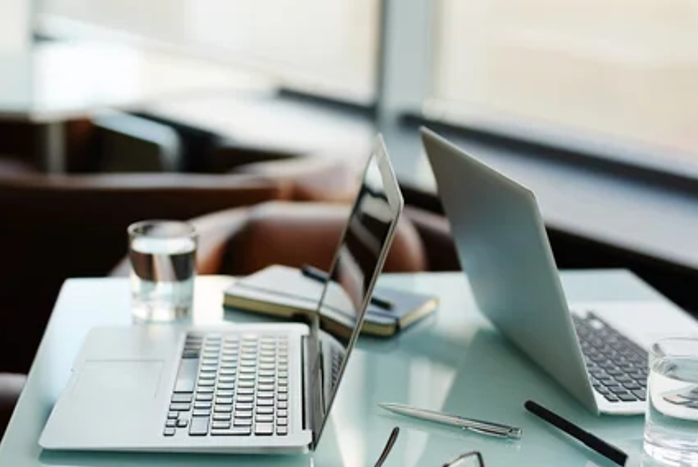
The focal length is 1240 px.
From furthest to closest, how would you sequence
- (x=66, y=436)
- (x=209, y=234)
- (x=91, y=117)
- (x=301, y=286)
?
(x=91, y=117) → (x=209, y=234) → (x=301, y=286) → (x=66, y=436)

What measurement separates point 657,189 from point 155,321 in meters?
1.64

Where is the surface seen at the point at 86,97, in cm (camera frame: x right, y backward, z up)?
(-68, -323, 35)

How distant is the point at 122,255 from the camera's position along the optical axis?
2.58 meters

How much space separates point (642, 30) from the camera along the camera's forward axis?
120 inches

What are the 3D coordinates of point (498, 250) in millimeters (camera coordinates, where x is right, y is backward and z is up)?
(182, -1508, -21)

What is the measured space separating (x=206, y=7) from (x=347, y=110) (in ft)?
3.90

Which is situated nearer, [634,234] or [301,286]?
[301,286]

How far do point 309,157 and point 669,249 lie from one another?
1.14 meters

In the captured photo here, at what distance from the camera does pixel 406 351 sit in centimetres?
159

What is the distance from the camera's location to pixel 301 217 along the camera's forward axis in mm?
2329

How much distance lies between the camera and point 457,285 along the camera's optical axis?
6.25ft

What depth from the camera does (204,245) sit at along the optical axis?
2.22 m

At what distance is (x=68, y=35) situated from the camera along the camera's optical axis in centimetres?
572

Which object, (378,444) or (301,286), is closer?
(378,444)

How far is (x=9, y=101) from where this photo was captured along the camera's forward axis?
123 inches

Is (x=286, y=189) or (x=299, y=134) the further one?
(x=299, y=134)

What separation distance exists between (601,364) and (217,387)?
1.55 ft

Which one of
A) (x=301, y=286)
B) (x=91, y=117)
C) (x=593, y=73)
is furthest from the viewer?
(x=91, y=117)

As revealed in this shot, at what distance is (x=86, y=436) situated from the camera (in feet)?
4.05

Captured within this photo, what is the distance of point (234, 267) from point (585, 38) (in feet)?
4.45

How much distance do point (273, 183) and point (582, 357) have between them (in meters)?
1.34

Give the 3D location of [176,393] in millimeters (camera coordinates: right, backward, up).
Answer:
(-190, -1363, -176)
